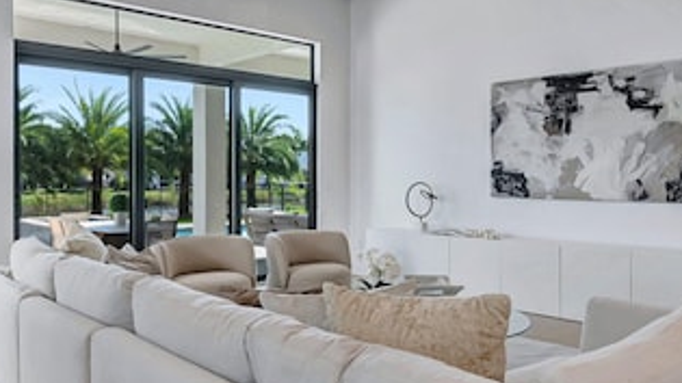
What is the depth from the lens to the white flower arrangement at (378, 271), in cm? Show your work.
Edge pixels: (360, 277), (402, 277)
Real span across the view ≈ 25.5 cm
Span in pixels = 402 − 360 = 42 px
Focal length ≈ 660 px
Depth = focal length × real span / span in pixels = 660 × 25.5 / 42 = 400.7 cm
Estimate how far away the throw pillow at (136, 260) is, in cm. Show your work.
Edge pixels: (104, 258), (161, 273)
Real span across the view ≈ 35.9 cm
Span in pixels = √((161 − 104)² + (273 − 258)²) = 59 px
Depth = focal length × real span / span in pixels = 660 × 35.9 / 59 = 401.6 cm
